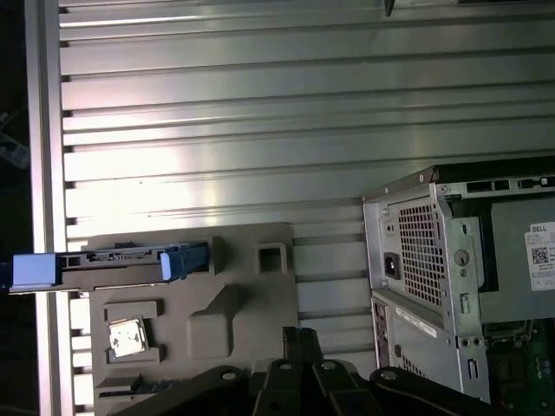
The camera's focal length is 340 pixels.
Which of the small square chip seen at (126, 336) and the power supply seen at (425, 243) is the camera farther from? small square chip
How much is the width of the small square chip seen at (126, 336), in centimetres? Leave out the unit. 3.5
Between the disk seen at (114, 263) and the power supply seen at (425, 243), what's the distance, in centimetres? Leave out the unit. 22.3
